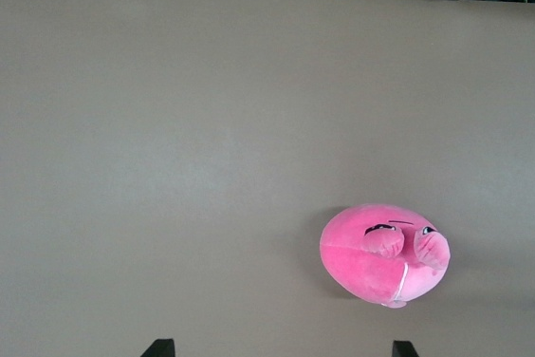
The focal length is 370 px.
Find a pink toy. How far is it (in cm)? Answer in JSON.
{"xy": [382, 252], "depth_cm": 44.2}
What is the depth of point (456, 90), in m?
0.622
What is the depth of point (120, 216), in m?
0.646
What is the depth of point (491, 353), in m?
0.639
